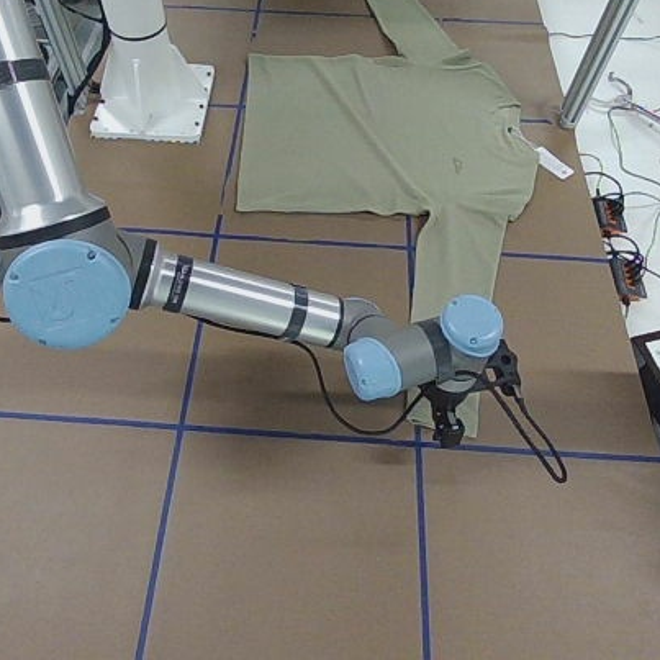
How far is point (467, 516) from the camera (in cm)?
93.9
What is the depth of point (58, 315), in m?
0.595
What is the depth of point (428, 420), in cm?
102.3
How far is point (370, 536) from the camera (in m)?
0.925
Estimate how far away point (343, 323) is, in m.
0.836
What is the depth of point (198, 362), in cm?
108.8
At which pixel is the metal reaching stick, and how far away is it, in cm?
(652, 120), 160.5 cm
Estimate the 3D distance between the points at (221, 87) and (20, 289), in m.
1.053
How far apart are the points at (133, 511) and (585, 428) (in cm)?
75.4
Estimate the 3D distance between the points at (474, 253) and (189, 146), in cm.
68.0
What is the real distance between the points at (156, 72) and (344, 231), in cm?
55.4
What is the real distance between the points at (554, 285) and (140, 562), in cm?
88.7
